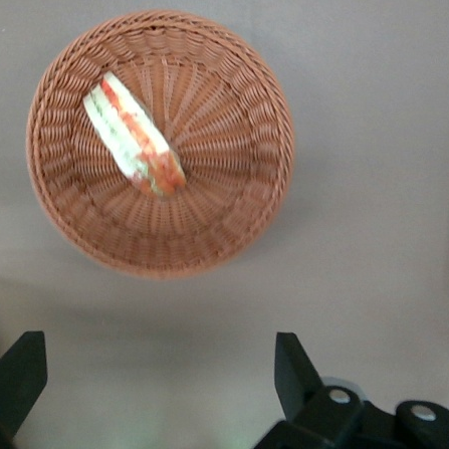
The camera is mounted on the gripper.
From the image, the width of the shallow reddish-brown wicker basket is estimated at 0.292 meters.
Measured from the camera, the shallow reddish-brown wicker basket is 0.451 meters away.
